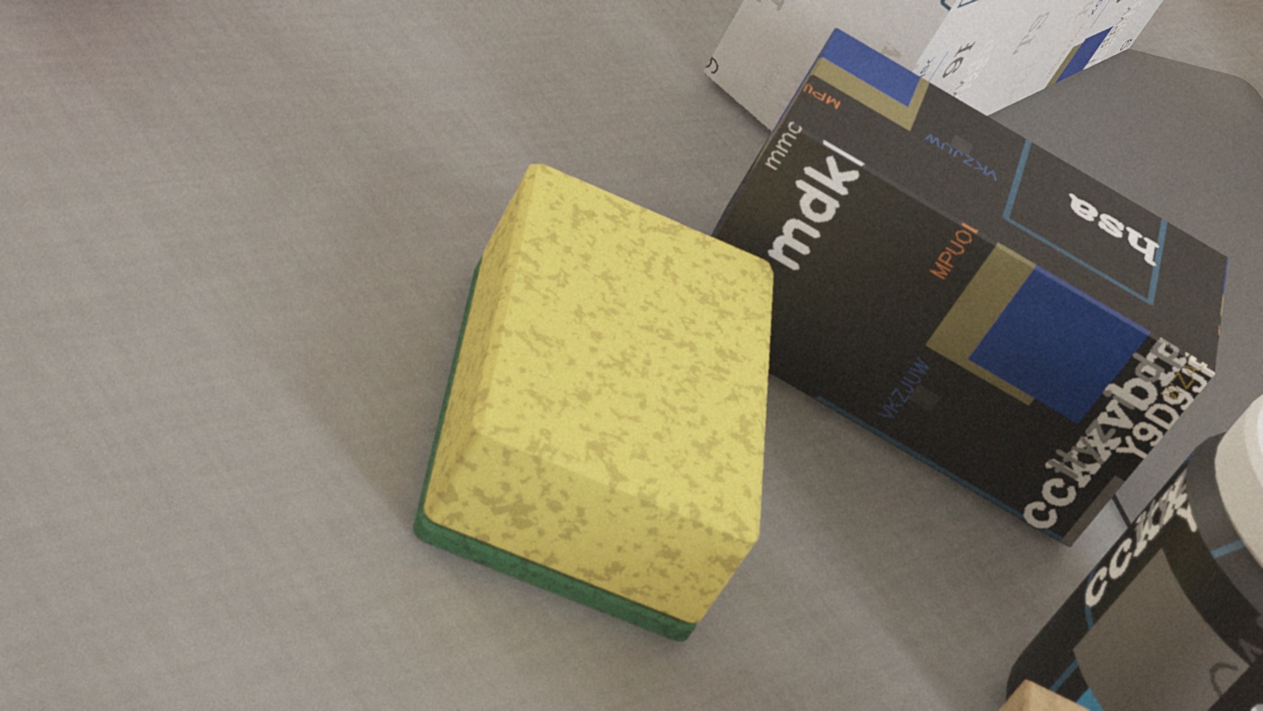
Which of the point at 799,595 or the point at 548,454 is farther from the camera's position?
the point at 799,595

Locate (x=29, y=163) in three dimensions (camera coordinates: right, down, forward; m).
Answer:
(-0.145, -0.046, 0.530)

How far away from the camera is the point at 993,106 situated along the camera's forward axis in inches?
29.92

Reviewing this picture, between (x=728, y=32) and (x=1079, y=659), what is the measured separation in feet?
0.85

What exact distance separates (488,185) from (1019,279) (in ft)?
0.49

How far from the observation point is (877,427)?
1.955ft

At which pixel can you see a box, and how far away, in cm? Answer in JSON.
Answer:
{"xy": [972, 290], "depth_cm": 56.6}

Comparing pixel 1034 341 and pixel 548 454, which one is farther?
pixel 1034 341

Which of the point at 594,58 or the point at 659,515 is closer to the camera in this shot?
the point at 659,515

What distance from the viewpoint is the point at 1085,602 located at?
1.690 feet

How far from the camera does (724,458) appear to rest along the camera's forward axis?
500 mm

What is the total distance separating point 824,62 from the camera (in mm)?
586

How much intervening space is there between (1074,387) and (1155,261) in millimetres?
44

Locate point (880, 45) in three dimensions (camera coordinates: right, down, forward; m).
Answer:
(0.075, -0.093, 0.659)

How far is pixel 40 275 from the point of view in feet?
1.65

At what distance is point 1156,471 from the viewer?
0.65m

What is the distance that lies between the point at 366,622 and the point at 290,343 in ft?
0.28

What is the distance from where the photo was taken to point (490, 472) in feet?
1.57
